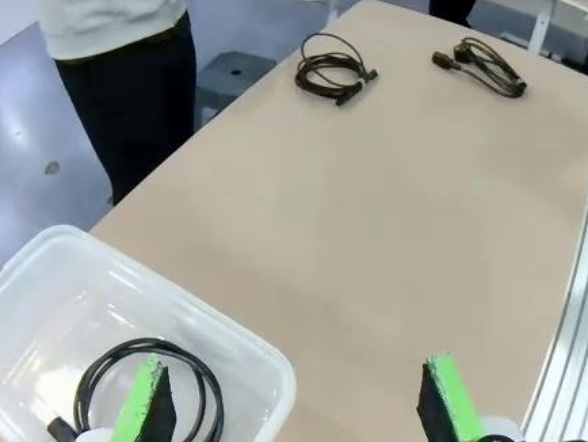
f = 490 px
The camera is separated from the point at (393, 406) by 48.9 cm.
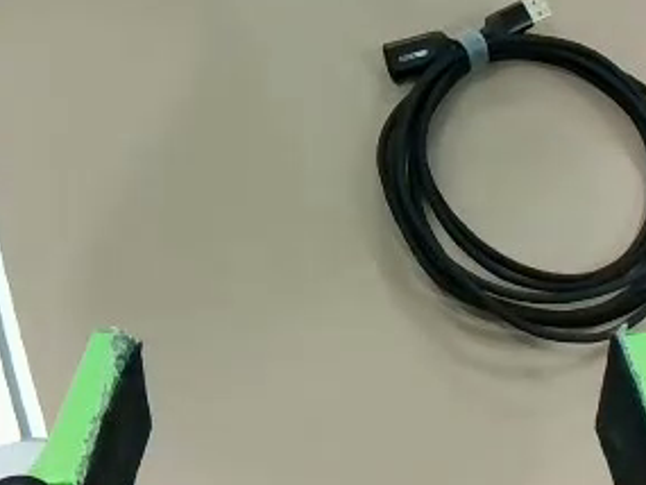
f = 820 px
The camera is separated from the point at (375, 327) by 34.8 cm.
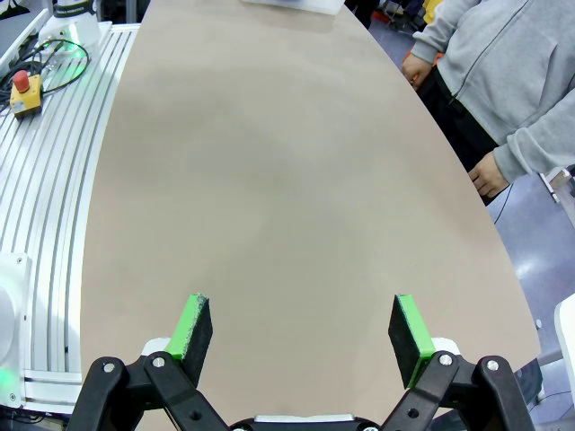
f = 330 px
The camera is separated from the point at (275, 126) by 46.9 cm.
